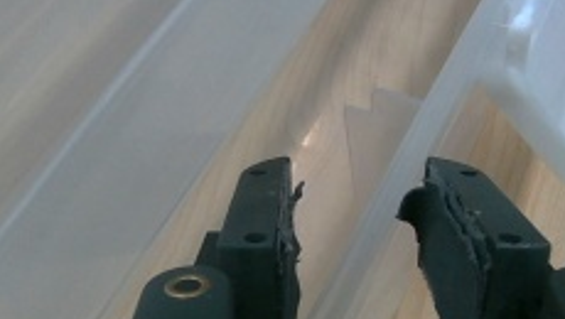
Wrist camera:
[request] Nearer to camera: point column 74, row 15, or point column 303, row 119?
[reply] point column 303, row 119
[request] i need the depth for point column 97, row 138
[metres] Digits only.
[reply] 0.255
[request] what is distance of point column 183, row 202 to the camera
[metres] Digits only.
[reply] 0.229
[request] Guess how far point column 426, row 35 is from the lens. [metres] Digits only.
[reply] 0.260
